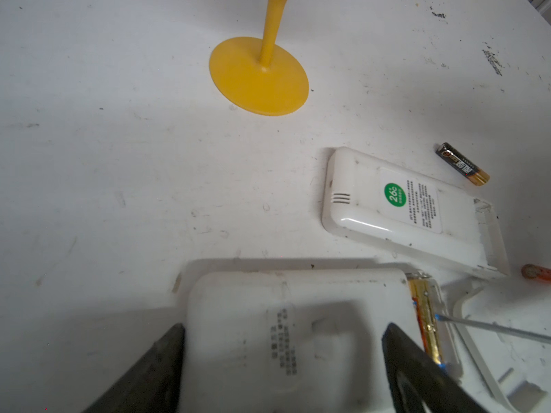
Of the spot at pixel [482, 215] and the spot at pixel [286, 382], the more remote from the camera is the spot at pixel [482, 215].
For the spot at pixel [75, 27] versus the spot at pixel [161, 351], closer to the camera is the spot at pixel [161, 351].
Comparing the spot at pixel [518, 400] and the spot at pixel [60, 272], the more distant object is the spot at pixel [518, 400].
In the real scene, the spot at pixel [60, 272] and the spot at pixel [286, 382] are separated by 10 cm, point to point.
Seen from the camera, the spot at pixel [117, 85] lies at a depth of 14 cm.
